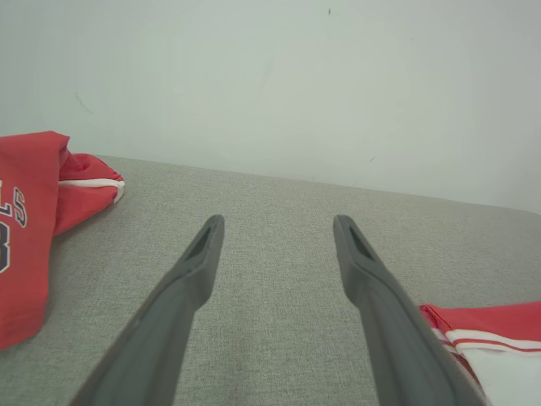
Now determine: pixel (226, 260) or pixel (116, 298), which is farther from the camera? pixel (226, 260)
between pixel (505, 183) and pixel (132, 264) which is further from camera pixel (505, 183)
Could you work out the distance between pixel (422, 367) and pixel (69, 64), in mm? 575 millimeters
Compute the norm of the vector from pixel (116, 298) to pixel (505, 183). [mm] 856 millimeters
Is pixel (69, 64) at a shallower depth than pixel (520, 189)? yes
